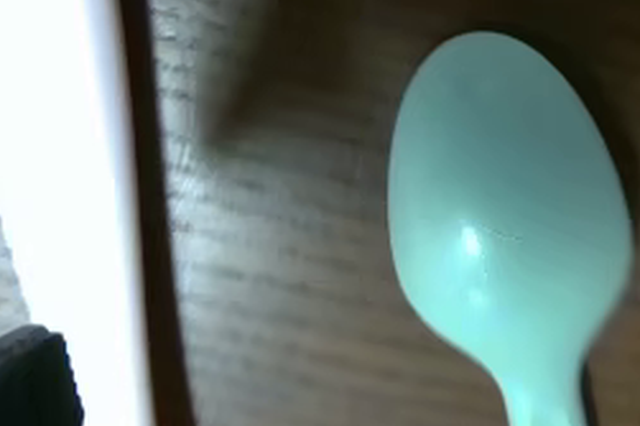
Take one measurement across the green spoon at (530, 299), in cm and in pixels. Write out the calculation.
True span: about 3.0 cm
Opposite edges: (409, 299), (618, 299)
Span in the image = 618 - 409 = 209 px
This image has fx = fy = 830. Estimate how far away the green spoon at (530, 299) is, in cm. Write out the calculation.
Depth = focal length * true span / span in the image = 830 * 3.0 / 209 = 11.9 cm
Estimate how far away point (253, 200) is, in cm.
12.2
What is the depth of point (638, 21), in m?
0.112
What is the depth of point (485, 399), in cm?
13.7
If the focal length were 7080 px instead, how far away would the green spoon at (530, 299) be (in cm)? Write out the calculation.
Depth = focal length * true span / span in the image = 7080 * 3.0 / 209 = 101.6 cm
